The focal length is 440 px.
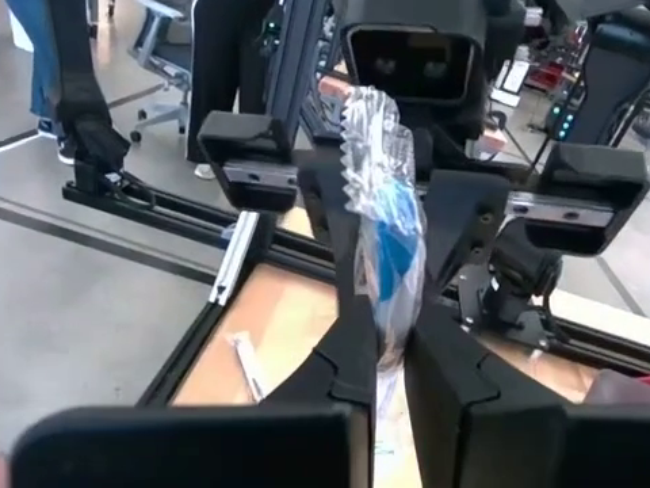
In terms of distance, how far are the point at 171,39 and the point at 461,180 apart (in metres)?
3.005

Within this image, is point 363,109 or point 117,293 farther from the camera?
point 117,293

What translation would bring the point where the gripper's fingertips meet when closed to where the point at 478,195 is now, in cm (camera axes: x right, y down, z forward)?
(4.2, -3.6, 5.6)

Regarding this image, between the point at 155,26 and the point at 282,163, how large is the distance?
288.6 cm

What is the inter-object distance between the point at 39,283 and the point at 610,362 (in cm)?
174.6

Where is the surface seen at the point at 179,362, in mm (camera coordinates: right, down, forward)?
(-145, 119, 449)

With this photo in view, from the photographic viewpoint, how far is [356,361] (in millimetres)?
71

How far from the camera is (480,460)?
0.056 meters

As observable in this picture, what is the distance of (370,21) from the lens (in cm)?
14.8

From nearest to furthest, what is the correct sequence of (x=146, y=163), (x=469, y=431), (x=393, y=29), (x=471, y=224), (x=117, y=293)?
(x=469, y=431), (x=393, y=29), (x=471, y=224), (x=117, y=293), (x=146, y=163)

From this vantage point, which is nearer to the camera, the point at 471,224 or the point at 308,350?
the point at 471,224

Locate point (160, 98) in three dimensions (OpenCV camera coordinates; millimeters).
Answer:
(-1224, -1089, 3338)

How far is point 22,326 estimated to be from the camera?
1451mm

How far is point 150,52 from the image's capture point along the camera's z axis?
8.739 ft

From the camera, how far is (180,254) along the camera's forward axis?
1.941m

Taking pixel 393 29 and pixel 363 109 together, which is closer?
pixel 363 109

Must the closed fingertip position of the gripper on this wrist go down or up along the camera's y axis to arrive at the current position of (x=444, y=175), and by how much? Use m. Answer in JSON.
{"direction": "up", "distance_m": 0.044}

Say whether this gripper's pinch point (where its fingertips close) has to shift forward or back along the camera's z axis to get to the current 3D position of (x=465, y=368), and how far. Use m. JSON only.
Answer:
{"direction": "back", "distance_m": 0.040}

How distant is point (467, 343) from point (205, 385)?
1.325 ft

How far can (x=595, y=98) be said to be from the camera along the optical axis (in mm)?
425

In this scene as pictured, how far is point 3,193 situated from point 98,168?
1.806m

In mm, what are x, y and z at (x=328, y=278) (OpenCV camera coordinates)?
(6, 48, 615)

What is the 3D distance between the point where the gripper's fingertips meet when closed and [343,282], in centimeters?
5.7

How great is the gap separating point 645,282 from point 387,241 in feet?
11.783

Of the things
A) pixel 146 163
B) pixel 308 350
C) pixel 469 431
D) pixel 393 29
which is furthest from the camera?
pixel 146 163

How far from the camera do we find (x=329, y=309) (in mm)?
575

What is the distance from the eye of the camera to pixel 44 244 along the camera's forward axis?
5.886 feet
